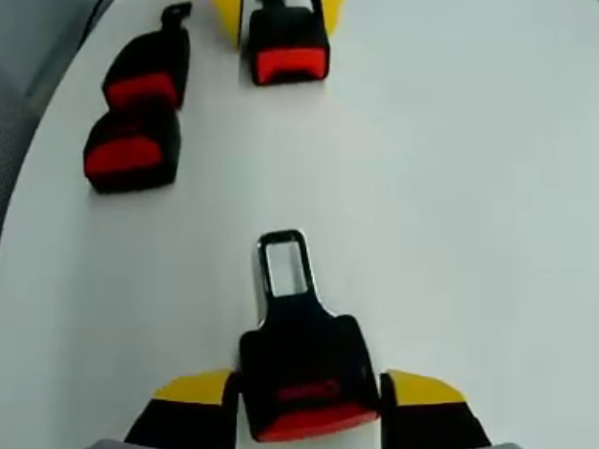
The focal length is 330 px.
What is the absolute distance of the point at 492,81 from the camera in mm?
229

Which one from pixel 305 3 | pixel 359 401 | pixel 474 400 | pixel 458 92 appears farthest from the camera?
pixel 305 3

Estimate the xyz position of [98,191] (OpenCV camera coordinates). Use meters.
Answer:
(-0.120, -0.019, 0.168)

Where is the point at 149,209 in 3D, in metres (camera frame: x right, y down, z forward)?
(-0.082, -0.008, 0.167)

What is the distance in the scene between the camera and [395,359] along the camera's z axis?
0.142 metres

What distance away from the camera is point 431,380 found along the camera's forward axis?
3.62 inches

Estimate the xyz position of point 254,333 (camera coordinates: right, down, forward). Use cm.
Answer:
(-1.7, 4.2, 12.2)

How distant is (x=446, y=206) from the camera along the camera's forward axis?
17.6 centimetres

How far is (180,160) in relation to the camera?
18.0 cm

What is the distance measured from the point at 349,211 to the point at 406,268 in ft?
0.139

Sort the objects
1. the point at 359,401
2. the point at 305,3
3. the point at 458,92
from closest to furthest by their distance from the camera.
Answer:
the point at 359,401 < the point at 458,92 < the point at 305,3

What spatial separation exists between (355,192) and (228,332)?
0.320 ft

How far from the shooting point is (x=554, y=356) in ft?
0.463

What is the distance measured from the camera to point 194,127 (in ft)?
0.622

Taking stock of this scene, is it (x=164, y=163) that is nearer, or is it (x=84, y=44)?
(x=164, y=163)

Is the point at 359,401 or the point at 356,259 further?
the point at 356,259

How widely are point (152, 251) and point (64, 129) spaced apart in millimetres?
131

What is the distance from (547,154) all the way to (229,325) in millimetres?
255

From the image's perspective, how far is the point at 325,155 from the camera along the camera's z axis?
0.185 metres

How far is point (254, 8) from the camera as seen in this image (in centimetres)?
24.9

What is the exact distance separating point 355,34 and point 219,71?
11.8 centimetres

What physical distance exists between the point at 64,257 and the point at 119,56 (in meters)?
0.132
